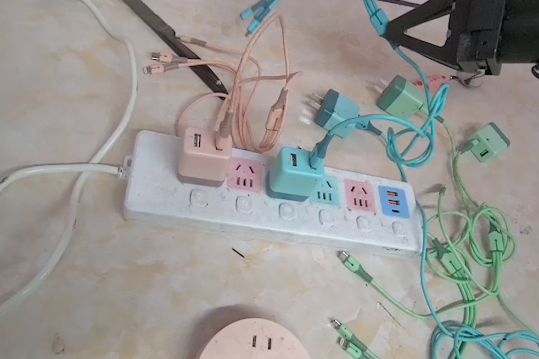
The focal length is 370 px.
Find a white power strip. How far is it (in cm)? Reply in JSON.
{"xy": [358, 214], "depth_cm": 37.5}
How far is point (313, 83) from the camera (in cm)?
48.7
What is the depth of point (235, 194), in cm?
34.0
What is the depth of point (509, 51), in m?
0.306
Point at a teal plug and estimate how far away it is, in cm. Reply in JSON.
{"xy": [292, 180], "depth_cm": 32.5}
